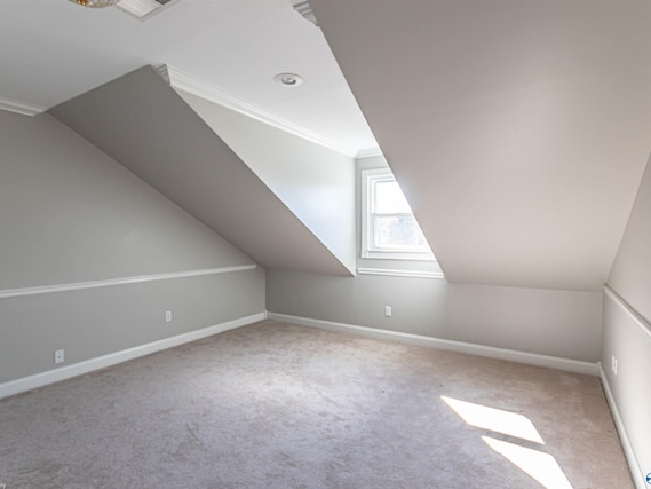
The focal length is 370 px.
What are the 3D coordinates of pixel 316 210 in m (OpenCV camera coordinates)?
(-0.10, -0.37, 4.05)

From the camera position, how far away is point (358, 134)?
12.5 feet

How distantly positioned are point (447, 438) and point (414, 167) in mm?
1755

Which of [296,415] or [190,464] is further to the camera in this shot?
[296,415]

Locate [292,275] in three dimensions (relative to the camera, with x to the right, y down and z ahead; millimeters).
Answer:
(-470, 438, 5302)

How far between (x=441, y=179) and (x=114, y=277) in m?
3.21

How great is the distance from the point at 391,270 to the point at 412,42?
313cm

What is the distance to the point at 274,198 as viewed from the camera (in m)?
3.55

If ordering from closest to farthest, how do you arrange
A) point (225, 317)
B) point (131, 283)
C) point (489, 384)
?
point (489, 384)
point (131, 283)
point (225, 317)

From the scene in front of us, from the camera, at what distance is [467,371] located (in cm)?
349

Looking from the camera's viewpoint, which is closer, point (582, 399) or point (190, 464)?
point (190, 464)

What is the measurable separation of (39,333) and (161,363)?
1.05 m

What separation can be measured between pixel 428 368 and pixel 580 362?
1379mm

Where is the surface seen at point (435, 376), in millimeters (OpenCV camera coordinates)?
(997, 1194, 3389)

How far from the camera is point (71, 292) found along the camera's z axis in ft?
11.1

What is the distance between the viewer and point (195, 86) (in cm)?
258

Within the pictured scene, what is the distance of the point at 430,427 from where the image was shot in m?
2.52

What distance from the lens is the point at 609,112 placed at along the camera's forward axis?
174cm

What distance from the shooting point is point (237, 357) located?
3898 mm

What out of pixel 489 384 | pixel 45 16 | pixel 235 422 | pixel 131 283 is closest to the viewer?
pixel 45 16

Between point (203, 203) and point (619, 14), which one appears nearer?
point (619, 14)

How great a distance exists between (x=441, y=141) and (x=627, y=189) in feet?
3.60

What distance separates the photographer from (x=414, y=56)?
5.54 feet
